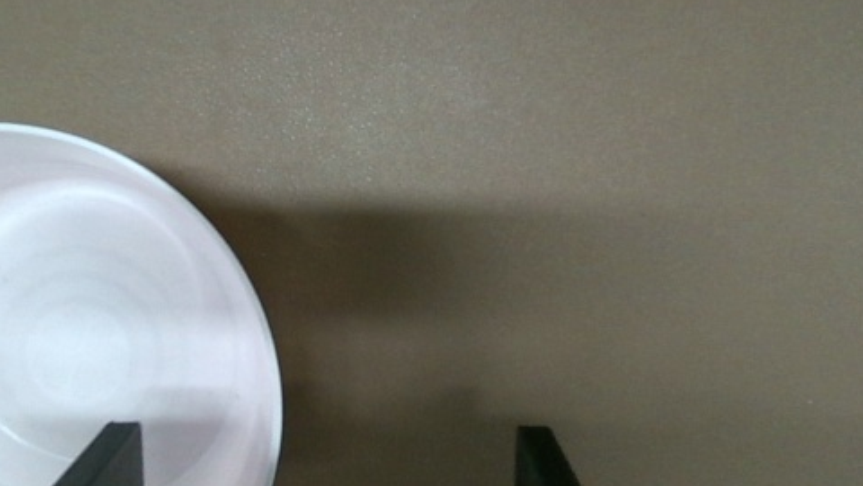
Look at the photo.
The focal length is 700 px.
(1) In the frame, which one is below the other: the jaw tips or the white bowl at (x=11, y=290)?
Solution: the jaw tips
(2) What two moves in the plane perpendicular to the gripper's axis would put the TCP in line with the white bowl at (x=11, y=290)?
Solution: left 9 cm, up 3 cm
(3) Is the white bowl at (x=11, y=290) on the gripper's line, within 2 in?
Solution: no
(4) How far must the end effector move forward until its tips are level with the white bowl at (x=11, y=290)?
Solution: roughly 2 cm
